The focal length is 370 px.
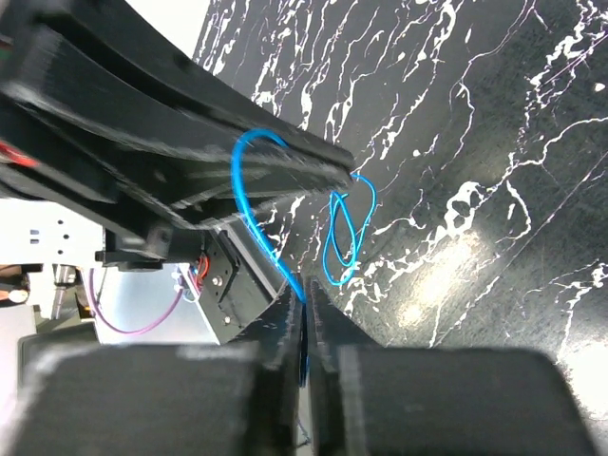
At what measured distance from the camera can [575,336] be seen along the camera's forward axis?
229 mm

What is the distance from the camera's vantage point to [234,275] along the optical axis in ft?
1.642

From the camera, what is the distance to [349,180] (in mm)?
167

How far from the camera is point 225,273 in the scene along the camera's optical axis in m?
0.509

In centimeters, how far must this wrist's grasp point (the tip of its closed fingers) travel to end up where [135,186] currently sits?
7.5

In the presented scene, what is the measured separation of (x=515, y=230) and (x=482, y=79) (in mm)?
116

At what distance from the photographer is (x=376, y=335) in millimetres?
337

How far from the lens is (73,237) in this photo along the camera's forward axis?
0.419m

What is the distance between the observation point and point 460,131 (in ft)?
0.942

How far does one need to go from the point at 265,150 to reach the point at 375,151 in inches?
8.54

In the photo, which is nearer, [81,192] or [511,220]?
[81,192]

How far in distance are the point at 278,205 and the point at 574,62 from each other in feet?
0.991

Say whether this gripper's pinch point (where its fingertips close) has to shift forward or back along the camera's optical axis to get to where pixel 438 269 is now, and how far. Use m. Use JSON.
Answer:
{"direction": "forward", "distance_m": 0.147}

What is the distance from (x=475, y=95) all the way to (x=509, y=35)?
44 millimetres

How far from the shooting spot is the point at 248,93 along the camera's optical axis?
497mm

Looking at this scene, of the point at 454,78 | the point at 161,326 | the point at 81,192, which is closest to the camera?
the point at 81,192

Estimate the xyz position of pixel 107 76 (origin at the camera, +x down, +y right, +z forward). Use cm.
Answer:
(-4.9, -6.3, 11.6)

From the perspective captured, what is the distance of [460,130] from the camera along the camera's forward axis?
28.7cm

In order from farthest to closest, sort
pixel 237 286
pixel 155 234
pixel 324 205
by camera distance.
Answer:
pixel 237 286
pixel 324 205
pixel 155 234

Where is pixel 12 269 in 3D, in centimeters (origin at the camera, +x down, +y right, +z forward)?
(12.9, -101.8, 127.0)

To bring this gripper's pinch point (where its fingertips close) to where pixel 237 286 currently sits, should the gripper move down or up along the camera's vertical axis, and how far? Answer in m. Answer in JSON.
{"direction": "down", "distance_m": 0.053}

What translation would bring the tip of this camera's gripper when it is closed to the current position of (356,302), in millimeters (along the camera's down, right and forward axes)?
(48, 48, 205)

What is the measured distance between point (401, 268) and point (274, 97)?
0.883 ft

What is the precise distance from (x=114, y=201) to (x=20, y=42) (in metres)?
0.055

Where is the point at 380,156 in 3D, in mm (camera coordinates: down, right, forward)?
(-69, 66, 340)

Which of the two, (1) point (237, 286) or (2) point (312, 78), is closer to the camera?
(2) point (312, 78)
